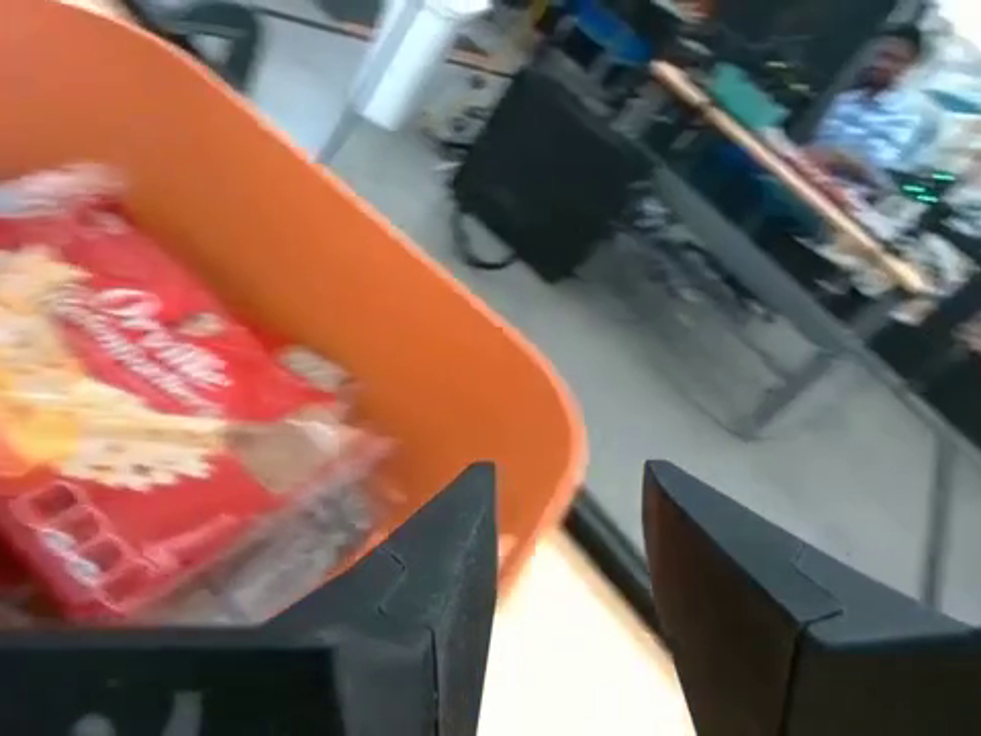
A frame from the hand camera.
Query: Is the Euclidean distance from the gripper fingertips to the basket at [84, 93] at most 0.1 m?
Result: no
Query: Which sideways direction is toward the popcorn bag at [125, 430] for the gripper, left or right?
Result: left
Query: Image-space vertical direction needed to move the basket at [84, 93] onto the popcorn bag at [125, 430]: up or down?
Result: down
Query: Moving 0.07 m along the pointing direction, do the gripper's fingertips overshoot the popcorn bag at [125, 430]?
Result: no
